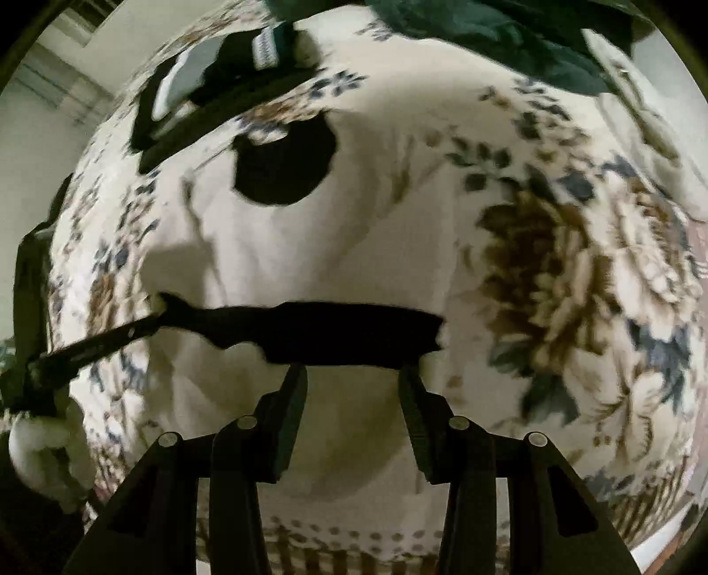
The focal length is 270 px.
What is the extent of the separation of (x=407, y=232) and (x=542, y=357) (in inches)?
5.99

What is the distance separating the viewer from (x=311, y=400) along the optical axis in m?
0.209

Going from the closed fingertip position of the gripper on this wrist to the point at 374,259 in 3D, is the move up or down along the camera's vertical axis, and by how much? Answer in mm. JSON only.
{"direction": "up", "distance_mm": 67}

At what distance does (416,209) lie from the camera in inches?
8.56

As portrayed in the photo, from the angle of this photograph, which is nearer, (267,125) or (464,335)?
(464,335)

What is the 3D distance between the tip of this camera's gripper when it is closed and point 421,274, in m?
0.107

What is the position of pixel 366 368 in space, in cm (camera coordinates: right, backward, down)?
(1.1, -20.3, 5.3)

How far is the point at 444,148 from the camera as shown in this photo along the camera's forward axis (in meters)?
0.228

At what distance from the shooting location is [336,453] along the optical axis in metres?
0.199

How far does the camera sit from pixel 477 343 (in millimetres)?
192

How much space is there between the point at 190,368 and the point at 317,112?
31.7 centimetres

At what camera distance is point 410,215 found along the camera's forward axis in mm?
217

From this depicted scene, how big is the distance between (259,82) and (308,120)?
0.420 feet

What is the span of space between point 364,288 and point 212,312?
14.9cm

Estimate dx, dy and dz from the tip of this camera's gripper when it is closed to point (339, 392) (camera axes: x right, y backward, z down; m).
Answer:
(-0.011, -0.076, 0.037)

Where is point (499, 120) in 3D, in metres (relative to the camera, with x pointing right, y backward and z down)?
(0.161, -0.219, -0.195)

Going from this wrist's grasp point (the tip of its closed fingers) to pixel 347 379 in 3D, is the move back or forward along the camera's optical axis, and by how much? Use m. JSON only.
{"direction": "forward", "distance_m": 0.076}

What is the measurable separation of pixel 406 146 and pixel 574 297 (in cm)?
21.0

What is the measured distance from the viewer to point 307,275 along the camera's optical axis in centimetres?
22.7

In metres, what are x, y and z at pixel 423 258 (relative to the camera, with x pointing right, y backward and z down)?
(0.055, -0.207, -0.031)

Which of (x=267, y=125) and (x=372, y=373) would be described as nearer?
(x=372, y=373)

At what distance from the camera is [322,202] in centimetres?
23.7

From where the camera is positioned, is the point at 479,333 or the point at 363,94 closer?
the point at 479,333

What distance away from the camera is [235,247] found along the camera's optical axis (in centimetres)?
24.9

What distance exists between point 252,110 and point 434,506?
50.8 cm
